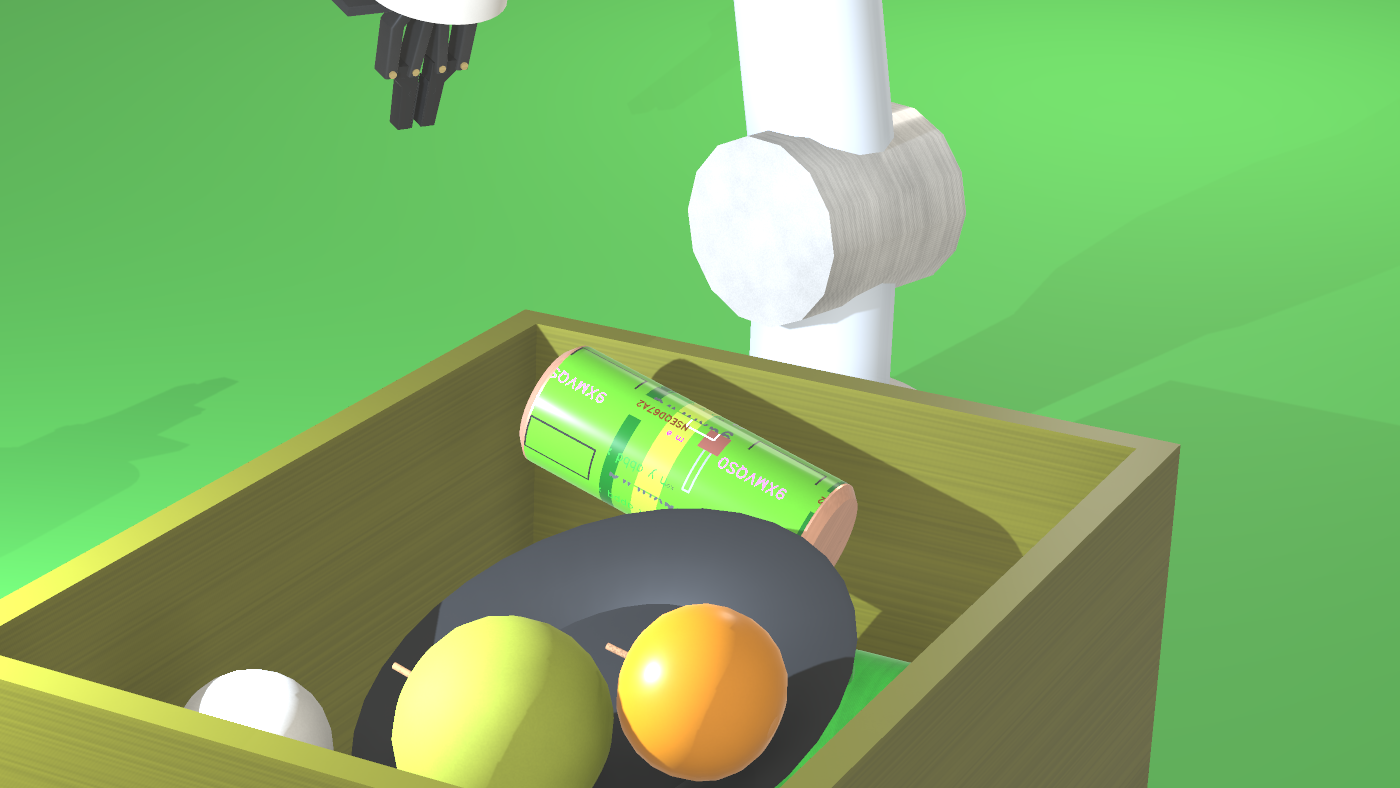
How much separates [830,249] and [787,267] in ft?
0.104

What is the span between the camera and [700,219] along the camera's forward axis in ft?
5.061

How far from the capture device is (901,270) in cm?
154.2

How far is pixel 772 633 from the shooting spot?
43.21 inches

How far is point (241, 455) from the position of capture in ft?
5.218

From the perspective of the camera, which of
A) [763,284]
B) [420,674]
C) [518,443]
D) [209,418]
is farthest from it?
[209,418]

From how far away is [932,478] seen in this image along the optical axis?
1.227m

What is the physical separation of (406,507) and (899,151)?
0.415 m

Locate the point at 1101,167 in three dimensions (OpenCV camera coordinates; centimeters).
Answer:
(28.8, -16.3, 215.3)

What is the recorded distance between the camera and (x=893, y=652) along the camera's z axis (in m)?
1.262

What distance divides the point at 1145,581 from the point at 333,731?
0.330 metres

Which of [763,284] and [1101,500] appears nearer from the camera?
[1101,500]

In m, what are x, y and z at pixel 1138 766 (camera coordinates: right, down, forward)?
(0.179, 0.152, 1.222)

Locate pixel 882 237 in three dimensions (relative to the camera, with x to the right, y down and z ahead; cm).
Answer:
(9.2, -7.9, 151.2)

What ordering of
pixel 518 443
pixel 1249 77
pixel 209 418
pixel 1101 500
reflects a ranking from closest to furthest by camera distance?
1. pixel 1101 500
2. pixel 518 443
3. pixel 209 418
4. pixel 1249 77

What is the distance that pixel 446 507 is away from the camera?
1.254m

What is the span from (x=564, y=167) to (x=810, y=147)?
24.68 inches

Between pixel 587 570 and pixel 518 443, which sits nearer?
pixel 587 570

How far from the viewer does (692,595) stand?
3.715 feet

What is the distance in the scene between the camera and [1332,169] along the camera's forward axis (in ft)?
7.112

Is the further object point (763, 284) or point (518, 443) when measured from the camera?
point (763, 284)

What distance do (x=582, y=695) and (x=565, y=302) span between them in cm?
83.4

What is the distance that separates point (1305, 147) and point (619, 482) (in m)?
1.150
